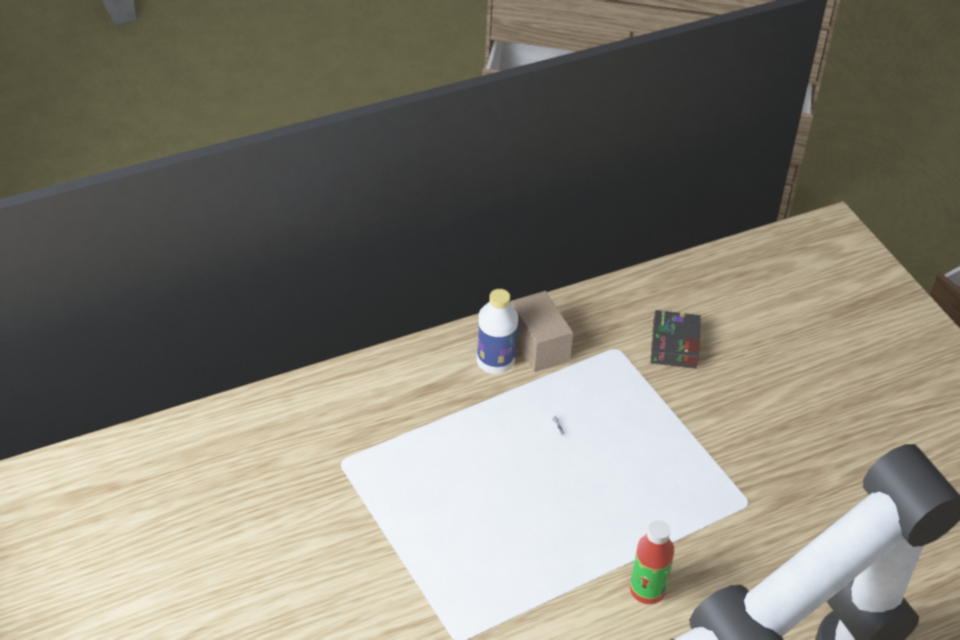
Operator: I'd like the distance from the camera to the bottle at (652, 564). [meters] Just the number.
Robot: 2.18
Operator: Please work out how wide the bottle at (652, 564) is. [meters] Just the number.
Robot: 0.05
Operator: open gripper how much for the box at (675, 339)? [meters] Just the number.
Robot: 0.07
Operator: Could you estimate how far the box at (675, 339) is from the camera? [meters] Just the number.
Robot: 2.56
